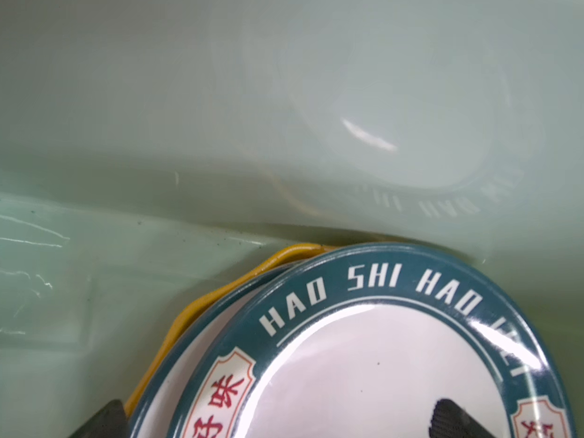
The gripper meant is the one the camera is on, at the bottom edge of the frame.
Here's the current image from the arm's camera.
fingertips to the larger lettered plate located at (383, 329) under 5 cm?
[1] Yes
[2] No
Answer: 2
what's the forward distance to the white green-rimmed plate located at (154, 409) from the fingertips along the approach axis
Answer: 1.3 cm
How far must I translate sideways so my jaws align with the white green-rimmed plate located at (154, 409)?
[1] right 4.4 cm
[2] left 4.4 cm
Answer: 2
